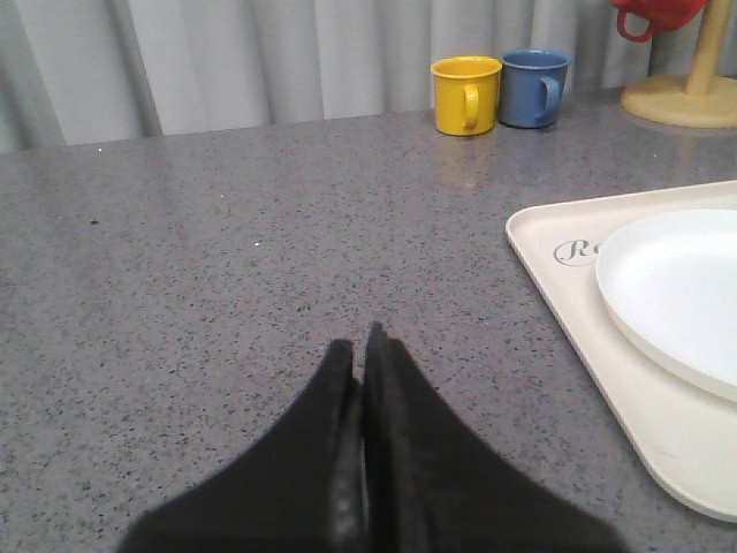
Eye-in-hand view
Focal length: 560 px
Between the point at (x=21, y=368) and the point at (x=97, y=58), the one lying at greater depth is the point at (x=97, y=58).
The z-distance from the camera to the point at (x=143, y=75) is 26.7 inches.
Relative to the camera, the point at (x=413, y=120) sits at a depth of 27.1 inches.
